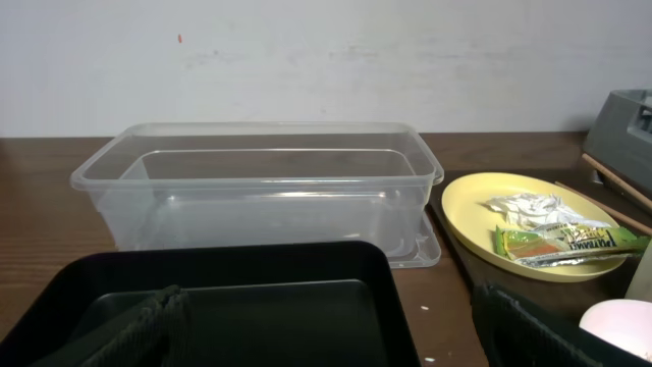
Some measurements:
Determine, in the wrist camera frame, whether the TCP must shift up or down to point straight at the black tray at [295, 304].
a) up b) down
b
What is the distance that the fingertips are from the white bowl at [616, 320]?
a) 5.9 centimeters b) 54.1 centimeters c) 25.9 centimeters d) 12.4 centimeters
c
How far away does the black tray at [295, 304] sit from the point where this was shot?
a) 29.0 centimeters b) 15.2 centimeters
a
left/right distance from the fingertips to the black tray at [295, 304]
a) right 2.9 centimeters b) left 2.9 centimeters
b
